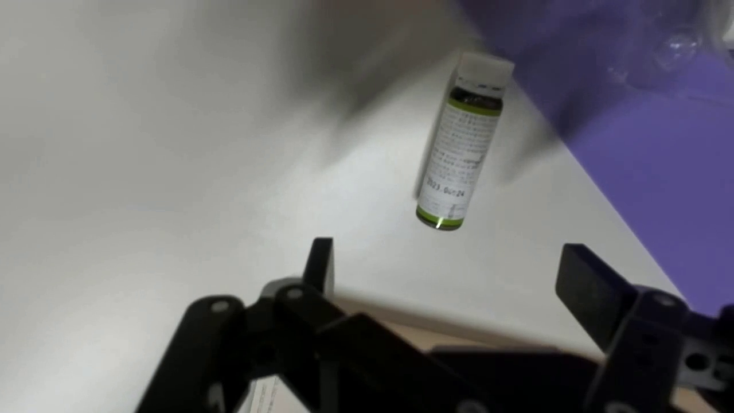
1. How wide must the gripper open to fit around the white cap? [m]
My estimate is 0.012 meters.
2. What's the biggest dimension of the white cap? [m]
Somewhere around 0.022 meters.
